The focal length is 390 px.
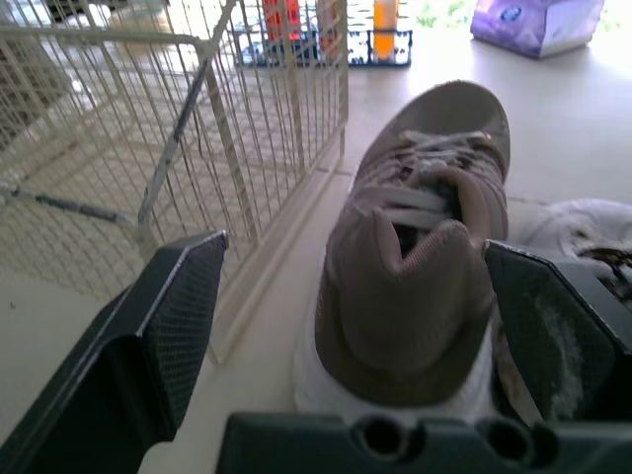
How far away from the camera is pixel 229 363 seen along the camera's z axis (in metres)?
0.200

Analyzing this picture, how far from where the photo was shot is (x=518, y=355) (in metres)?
0.083

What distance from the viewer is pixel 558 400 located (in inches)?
2.74

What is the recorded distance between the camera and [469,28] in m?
0.518

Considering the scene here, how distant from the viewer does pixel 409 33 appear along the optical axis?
1.613 feet

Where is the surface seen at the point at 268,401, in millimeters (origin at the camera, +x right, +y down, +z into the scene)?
(-22, 78, 180)

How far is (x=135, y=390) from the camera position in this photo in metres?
0.061

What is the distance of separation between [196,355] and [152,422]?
16 millimetres

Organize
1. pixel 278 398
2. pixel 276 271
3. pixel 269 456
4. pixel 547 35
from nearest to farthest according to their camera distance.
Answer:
pixel 269 456 < pixel 278 398 < pixel 276 271 < pixel 547 35

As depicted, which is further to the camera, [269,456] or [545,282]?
[545,282]

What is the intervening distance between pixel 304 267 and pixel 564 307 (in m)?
0.185

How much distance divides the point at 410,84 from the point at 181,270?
434 mm

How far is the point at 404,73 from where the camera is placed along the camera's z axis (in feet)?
1.532

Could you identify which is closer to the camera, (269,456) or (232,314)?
(269,456)

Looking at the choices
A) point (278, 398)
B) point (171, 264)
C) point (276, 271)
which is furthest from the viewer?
point (276, 271)

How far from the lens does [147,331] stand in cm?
6.0

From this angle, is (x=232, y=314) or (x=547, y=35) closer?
(x=232, y=314)

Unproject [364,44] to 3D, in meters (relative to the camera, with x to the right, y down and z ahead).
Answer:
(0.064, -0.244, 0.493)

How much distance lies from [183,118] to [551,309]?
12.1cm

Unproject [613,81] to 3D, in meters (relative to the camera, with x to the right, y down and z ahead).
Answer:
(0.316, -0.162, 0.401)

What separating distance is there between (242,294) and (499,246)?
16.9cm

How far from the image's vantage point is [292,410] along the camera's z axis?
172mm

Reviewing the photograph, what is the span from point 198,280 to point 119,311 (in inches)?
0.87
